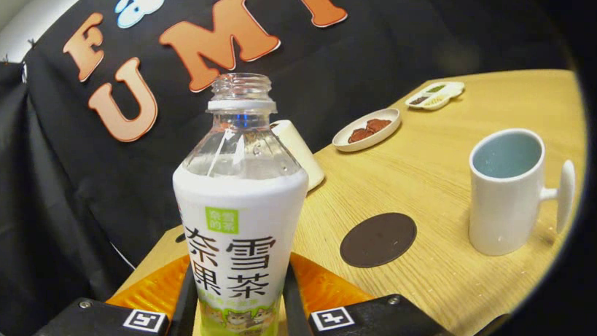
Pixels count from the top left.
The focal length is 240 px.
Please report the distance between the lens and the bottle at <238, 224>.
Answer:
8.3 cm
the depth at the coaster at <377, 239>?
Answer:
26.4 cm
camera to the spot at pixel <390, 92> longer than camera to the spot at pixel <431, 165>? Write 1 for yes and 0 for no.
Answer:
1
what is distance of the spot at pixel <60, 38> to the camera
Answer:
53.7 cm
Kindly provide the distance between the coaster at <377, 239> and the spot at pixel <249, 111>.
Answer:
24.2 cm
